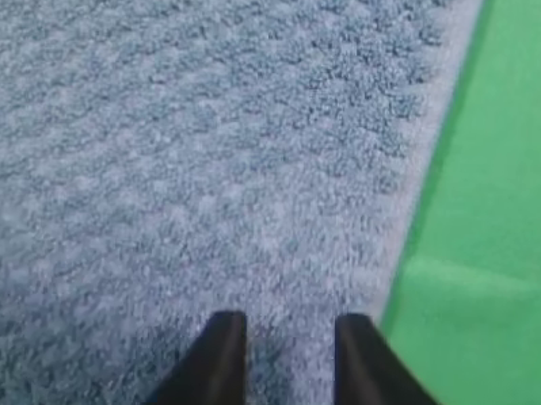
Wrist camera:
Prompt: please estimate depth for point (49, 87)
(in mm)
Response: 201 mm.

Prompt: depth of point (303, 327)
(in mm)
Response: 206 mm.

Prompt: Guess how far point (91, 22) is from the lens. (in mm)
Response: 199 mm.

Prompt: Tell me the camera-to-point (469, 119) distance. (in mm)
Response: 198 mm.

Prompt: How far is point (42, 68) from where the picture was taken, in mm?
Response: 201 mm.

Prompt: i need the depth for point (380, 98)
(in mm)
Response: 196 mm.

